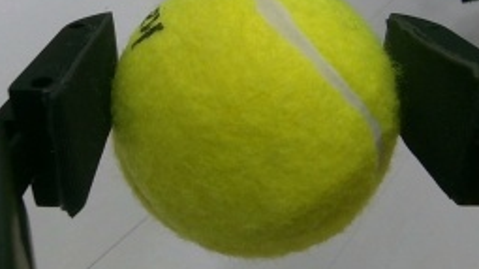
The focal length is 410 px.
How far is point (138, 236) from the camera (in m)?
0.224
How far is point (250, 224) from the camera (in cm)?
6.8
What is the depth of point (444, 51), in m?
0.080
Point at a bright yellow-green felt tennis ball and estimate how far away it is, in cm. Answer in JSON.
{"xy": [254, 100], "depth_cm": 6.5}
